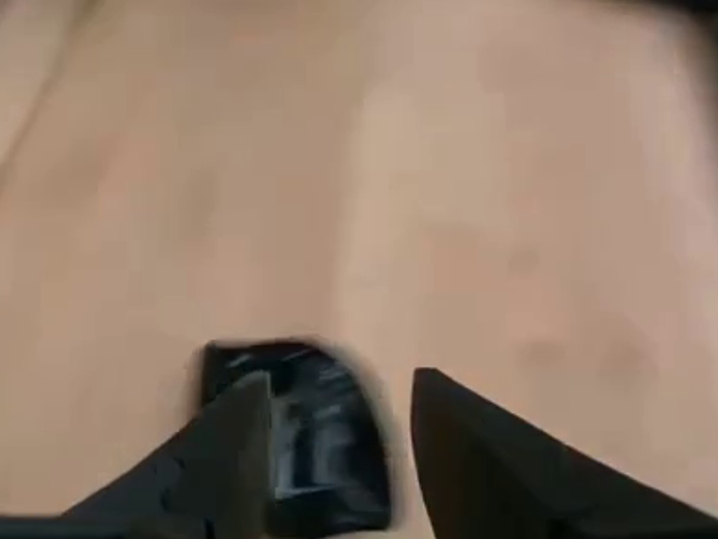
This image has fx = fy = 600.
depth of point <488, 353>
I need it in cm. That's 34.7 cm.
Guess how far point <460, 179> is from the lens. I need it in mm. It's about 419 mm away.
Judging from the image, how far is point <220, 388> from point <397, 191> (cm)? Best guess: 18.9 cm.
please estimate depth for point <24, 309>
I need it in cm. Approximately 27.4 cm.
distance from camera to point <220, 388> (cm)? Approximately 26.2 cm.
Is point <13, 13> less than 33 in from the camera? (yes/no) yes
